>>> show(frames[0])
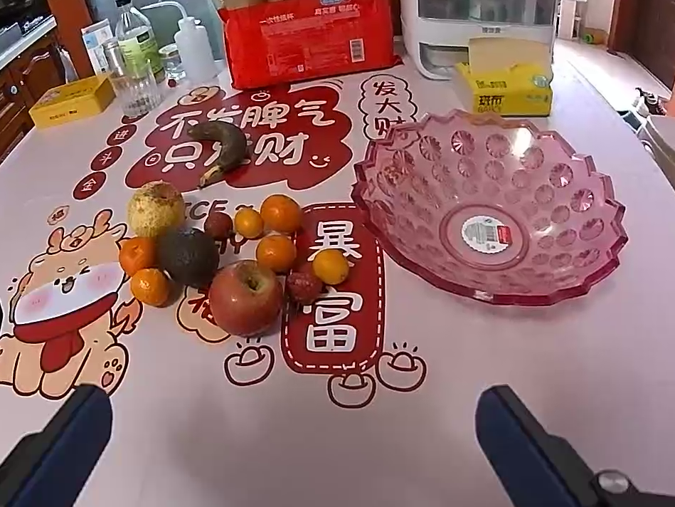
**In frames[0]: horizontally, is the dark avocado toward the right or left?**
left

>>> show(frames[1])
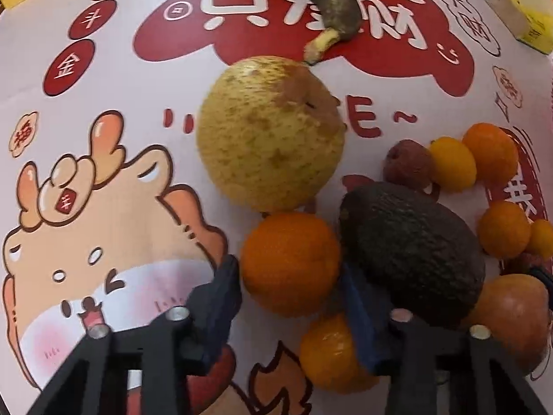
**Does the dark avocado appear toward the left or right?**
right

